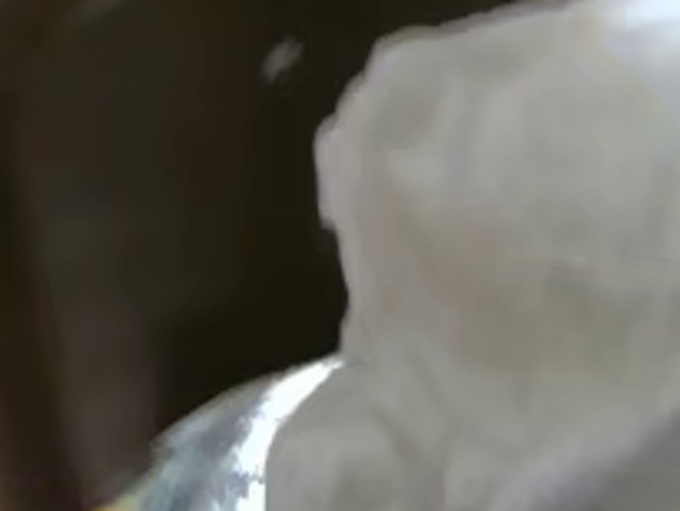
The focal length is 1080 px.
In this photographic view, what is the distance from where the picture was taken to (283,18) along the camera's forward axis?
22.9 cm

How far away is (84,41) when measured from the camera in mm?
235

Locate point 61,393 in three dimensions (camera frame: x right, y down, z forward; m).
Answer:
(-0.055, 0.027, 0.226)

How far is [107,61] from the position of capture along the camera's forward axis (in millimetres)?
234

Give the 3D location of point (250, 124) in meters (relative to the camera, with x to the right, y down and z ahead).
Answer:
(-0.018, -0.027, 0.227)

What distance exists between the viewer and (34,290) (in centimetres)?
23.0

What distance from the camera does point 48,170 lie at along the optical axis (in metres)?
0.23

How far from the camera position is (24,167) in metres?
0.23

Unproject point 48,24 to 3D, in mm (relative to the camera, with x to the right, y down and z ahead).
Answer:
(-61, -49, 235)

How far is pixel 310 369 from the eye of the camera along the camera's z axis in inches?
8.46

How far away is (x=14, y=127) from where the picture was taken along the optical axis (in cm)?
23.4

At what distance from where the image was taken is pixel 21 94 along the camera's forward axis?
23.4cm
